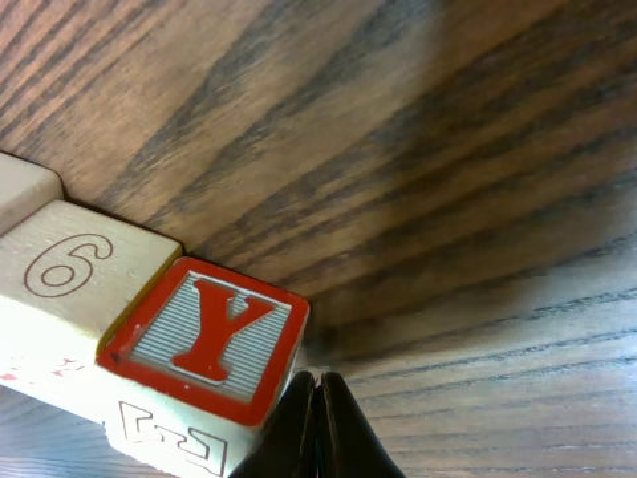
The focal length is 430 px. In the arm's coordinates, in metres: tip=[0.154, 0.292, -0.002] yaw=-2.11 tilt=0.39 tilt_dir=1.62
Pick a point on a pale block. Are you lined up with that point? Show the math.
Pale block: at (40, 296)
Where the gripper would land: (324, 367)
Gap right in the image ≈ -0.045 m
Gap up in the image ≈ 0.031 m
Image right, in the arm's axes = (cos(yaw), sin(yaw)) = (cos(-2.11), sin(-2.11)) = (-0.513, -0.858)
Image up, in the arm's axes = (-sin(yaw), cos(yaw)) = (0.858, -0.513)
Move = gap right × image right + gap up × image up = -0.045 × (-0.513, -0.858) + 0.031 × (0.858, -0.513) = (0.050, 0.023) m
Goal = tip + move = (0.154, 0.292) + (0.050, 0.023) = (0.204, 0.315) m
Length of the move = √(0.050² + 0.023²) = 0.055 m
Lined up (within 0.02 m)? 0.055 ≥ 0.02, so no
